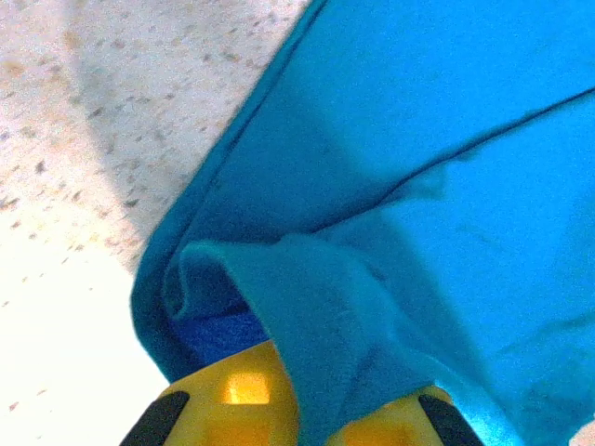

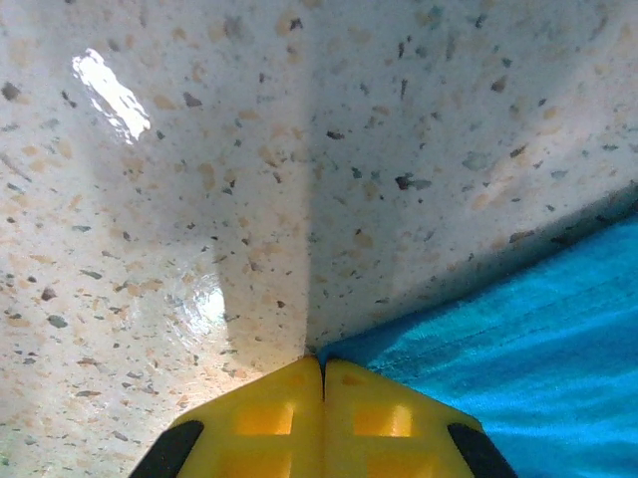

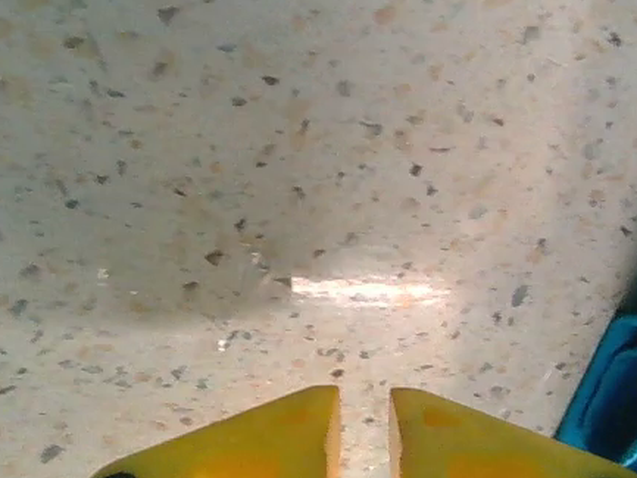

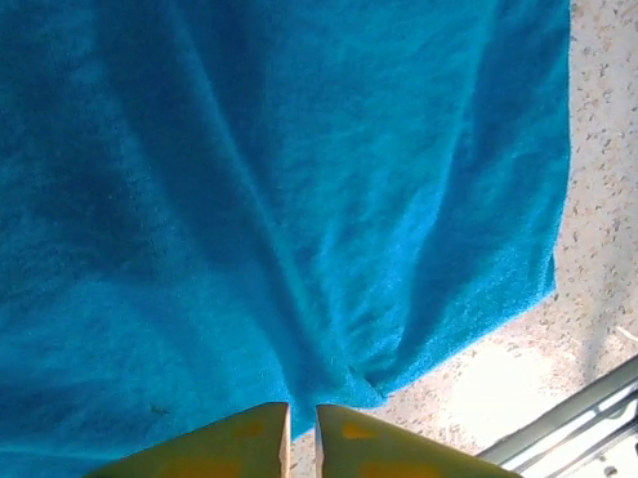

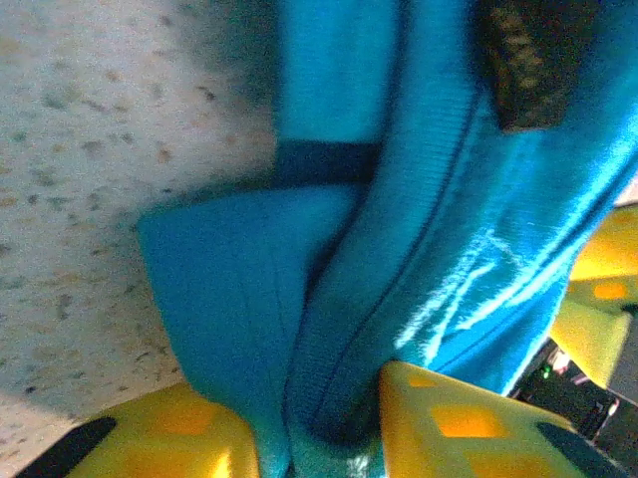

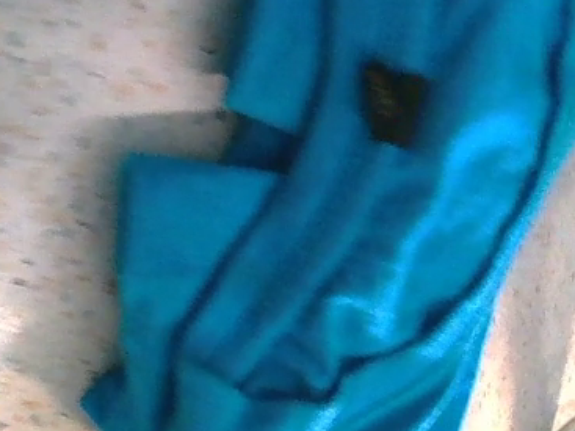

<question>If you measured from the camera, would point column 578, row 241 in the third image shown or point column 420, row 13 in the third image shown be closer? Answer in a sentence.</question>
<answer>Point column 420, row 13 in the third image shown is nearer the lens.</answer>
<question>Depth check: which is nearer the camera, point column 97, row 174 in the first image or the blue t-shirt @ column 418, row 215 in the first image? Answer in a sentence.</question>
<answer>Point column 97, row 174 in the first image is the nearer one.</answer>
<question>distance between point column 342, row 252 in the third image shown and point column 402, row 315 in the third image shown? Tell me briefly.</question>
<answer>Looks like 2.1 centimetres.</answer>
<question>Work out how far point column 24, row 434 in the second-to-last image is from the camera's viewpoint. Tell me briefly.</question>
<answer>About 7.0 centimetres.</answer>
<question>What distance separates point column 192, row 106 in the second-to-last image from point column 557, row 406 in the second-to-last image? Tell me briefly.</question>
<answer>Roughly 48.1 centimetres in a straight line.</answer>
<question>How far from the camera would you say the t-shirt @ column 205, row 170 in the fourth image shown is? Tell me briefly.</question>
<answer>Looks like 12.9 centimetres.</answer>
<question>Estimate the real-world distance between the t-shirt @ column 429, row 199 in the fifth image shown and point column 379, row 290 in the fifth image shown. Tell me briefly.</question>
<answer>roughly 2.1 centimetres</answer>
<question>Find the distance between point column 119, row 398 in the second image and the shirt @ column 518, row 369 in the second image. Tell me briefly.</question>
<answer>9.7 centimetres or so.</answer>
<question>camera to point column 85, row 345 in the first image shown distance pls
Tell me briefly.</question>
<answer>About 13.3 centimetres from the camera.</answer>
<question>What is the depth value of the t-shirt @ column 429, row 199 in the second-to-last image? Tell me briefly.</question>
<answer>Looks like 7.5 centimetres.</answer>
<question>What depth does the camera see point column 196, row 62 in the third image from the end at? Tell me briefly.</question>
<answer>Close to 11.8 centimetres.</answer>
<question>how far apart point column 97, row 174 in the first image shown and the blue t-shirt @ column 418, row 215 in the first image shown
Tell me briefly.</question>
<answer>15.8 centimetres</answer>
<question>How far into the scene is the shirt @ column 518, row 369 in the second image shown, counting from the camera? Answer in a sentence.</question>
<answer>That's 9.3 centimetres.</answer>
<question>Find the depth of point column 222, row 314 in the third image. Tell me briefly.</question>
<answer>Approximately 10.2 centimetres.</answer>
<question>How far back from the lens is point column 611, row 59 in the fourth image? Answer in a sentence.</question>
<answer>Point column 611, row 59 in the fourth image sits about 18.3 centimetres away.</answer>
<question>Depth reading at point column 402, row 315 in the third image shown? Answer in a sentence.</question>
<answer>The camera is 11.3 centimetres from point column 402, row 315 in the third image shown.</answer>
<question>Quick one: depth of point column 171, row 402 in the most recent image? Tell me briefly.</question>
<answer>Roughly 14.0 centimetres from the viewpoint.</answer>
